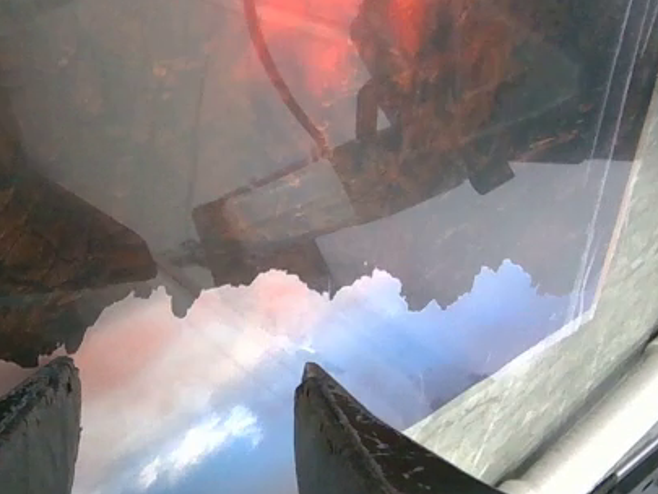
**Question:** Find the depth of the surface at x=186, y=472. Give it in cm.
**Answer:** 18.8 cm

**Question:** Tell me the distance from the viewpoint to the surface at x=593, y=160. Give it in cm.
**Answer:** 28.3 cm

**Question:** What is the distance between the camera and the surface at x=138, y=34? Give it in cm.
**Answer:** 12.8 cm

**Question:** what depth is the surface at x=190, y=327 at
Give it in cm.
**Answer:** 16.7 cm

